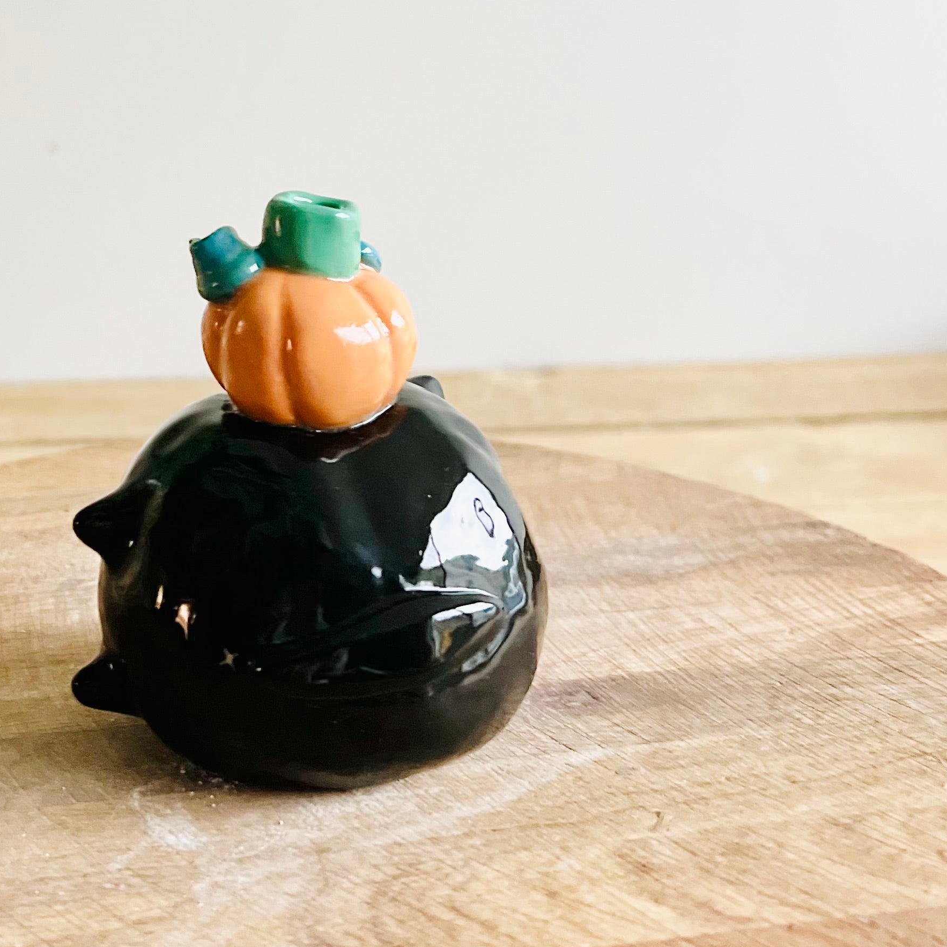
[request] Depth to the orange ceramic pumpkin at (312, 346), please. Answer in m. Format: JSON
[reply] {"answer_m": 0.422}
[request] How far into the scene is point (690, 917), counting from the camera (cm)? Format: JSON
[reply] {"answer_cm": 37.6}
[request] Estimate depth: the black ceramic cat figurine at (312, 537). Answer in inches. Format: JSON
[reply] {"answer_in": 16.2}
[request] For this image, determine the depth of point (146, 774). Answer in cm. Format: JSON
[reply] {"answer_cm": 42.5}
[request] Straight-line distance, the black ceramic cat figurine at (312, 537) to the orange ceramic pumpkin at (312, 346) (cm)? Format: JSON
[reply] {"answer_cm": 3.4}
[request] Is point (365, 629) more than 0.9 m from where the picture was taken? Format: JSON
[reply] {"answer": false}
